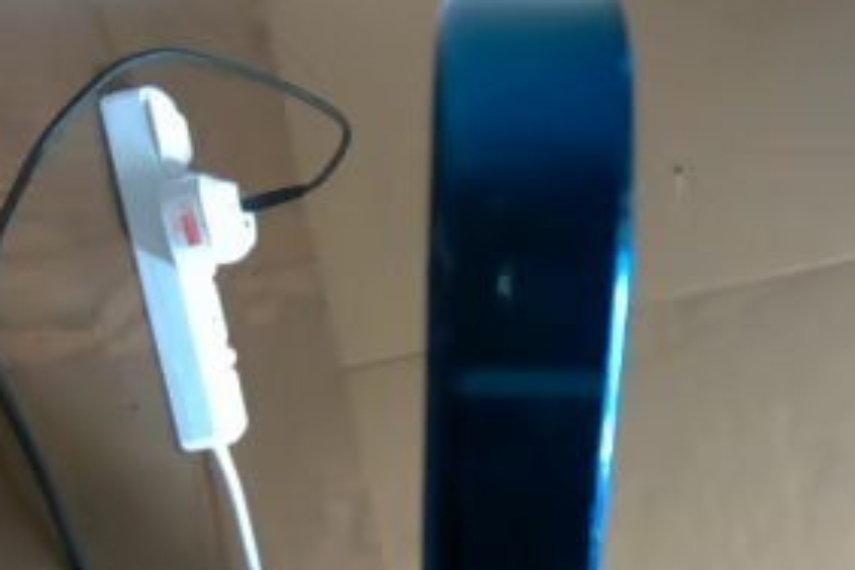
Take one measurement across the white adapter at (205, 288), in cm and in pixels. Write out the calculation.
Actual span: about 20.6 cm
Edge pixels: (157, 89), (241, 434)
Span in the image = sqrt((241 - 157)^2 + (434 - 89)^2) = 355 px
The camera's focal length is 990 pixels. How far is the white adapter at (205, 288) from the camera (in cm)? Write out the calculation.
Depth = focal length * actual span / span in the image = 990 * 20.6 / 355 = 57.4 cm
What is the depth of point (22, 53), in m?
0.475
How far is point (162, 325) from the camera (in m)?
0.556
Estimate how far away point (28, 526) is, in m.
0.400
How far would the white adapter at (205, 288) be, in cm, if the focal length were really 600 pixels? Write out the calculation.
Depth = focal length * actual span / span in the image = 600 * 20.6 / 355 = 34.8 cm
